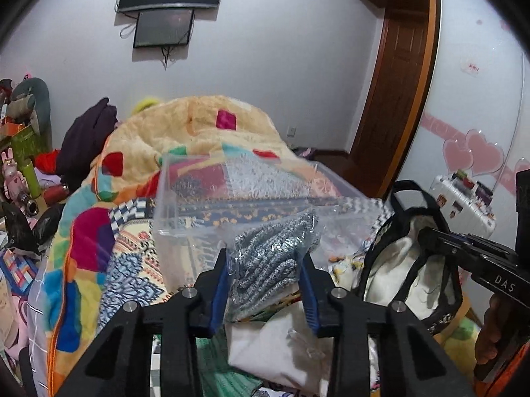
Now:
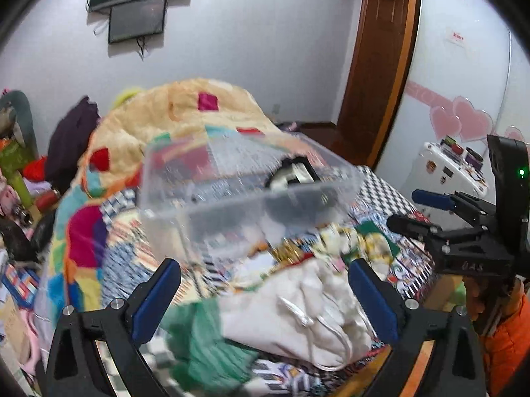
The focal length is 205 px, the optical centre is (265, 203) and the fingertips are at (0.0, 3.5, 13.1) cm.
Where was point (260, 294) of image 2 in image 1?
[271, 325]
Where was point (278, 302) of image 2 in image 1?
[289, 334]
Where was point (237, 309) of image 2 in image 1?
[247, 338]
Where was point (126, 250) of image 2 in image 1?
[131, 260]
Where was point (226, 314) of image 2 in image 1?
[235, 343]
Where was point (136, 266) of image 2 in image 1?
[140, 278]
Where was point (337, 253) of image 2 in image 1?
[347, 288]
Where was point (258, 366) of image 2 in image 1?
[260, 394]
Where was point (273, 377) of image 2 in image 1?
out of view
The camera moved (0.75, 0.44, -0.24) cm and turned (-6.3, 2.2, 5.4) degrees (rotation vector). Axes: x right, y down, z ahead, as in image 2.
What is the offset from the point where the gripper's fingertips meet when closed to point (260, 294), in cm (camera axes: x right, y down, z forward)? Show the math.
Same point in image 1: (271, 325)
Lens distortion: too large to triangulate
Estimated depth: about 12.6 cm
Right of the camera: about -0.3 cm
Down from the camera: about 6.1 cm
Offset = (right, down, depth) - fingertips = (-0.3, 6.1, 12.6) - (0.0, 3.5, 13.1) = (-0.3, 2.6, -0.5) cm
Between the fingers? no
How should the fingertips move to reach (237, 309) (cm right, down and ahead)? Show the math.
Same point in image 1: (247, 338)
Lens distortion: too large to triangulate
Estimated depth: about 12.0 cm
Right of the camera: about -1.8 cm
Down from the camera: about 6.9 cm
Offset = (right, down, depth) - fingertips = (-1.8, 6.9, 12.0) - (0.0, 3.5, 13.1) = (-1.8, 3.4, -1.1) cm
Between the fingers? no
